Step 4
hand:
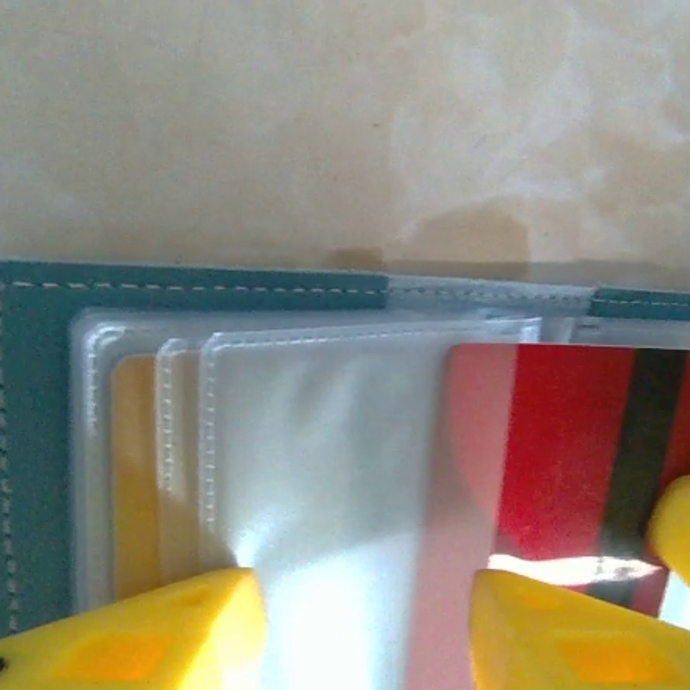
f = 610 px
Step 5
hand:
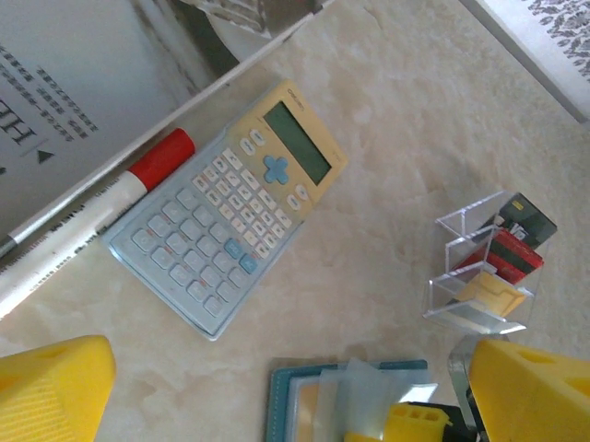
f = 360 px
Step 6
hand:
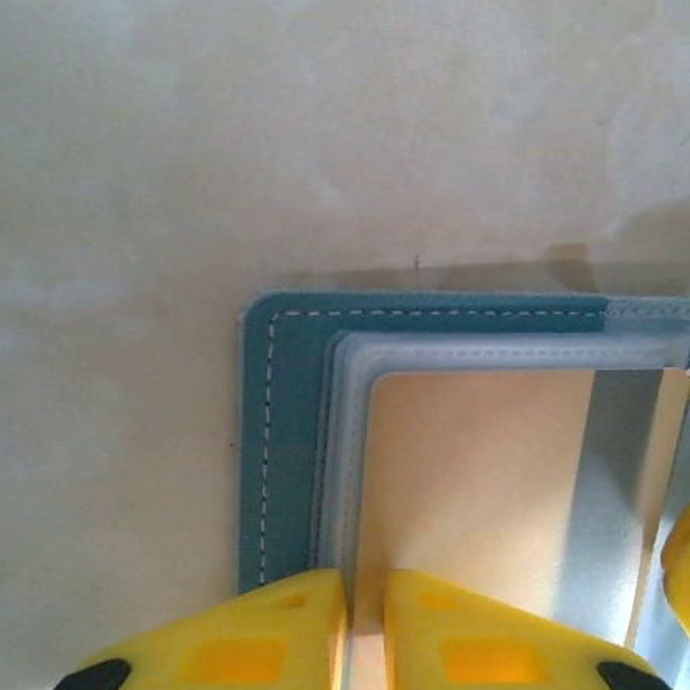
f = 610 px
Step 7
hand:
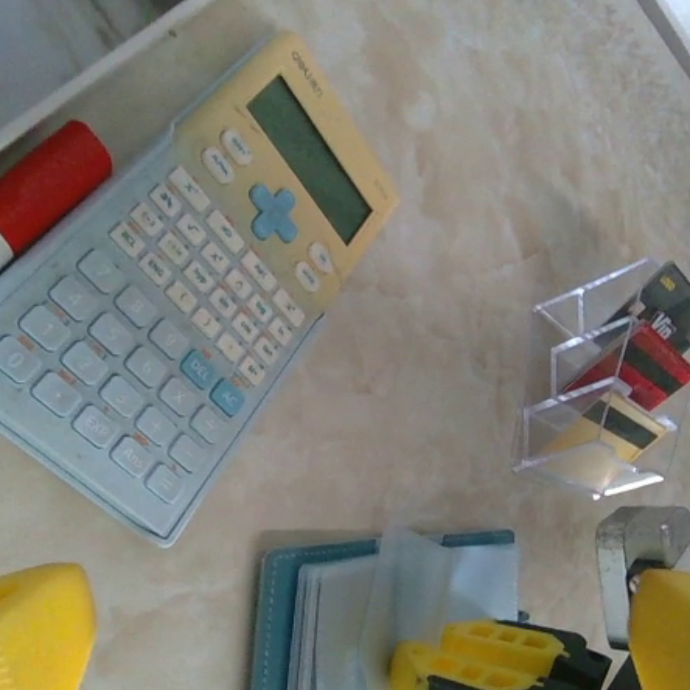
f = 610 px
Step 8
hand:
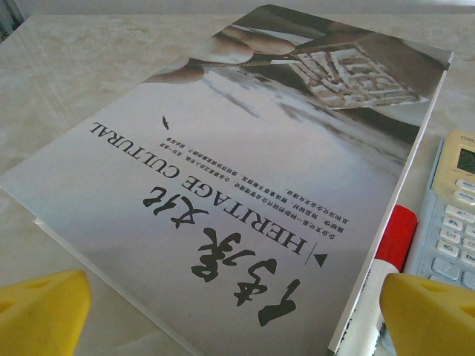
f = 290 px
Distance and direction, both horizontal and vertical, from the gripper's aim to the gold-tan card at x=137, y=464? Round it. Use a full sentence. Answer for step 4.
Aiming the tool tip at the gold-tan card at x=137, y=464 without moving forward requires 3 cm left and 3 cm up.
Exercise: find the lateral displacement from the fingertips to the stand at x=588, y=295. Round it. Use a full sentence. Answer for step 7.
In the left-right direction, the stand at x=588, y=295 is displaced from the claw by 12 cm right.
